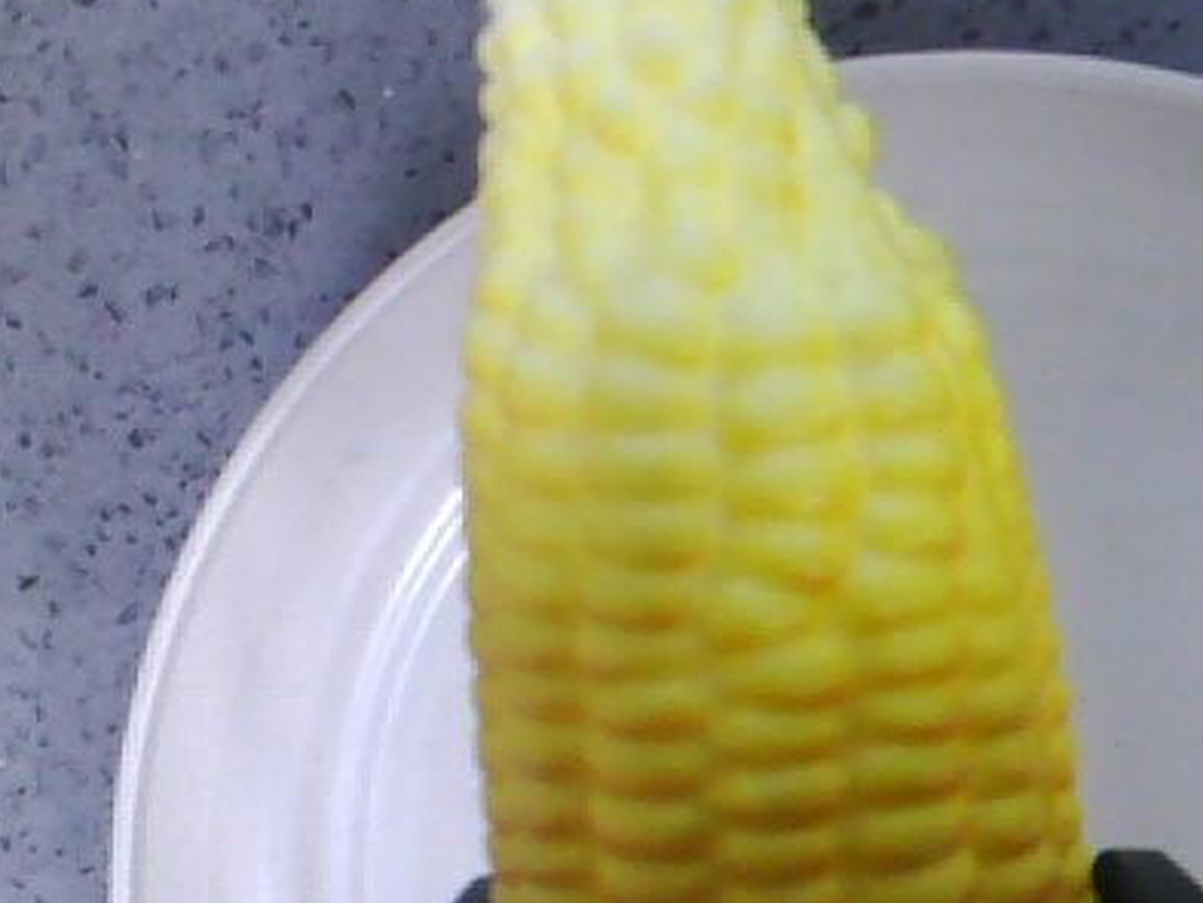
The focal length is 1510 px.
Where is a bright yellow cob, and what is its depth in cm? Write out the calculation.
Position in the image: (772, 708)
Edge pixels: (478, 688), (1050, 619)
Size in pixels = √((1050 − 478)² + (688 − 619)²) = 576 px
True size ≈ 3.8 cm
Distance = focal length × true size / size in pixels = 1510 × 3.8 / 576 = 10.0 cm
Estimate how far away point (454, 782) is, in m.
0.193
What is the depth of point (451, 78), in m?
0.189
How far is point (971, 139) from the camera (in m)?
0.154
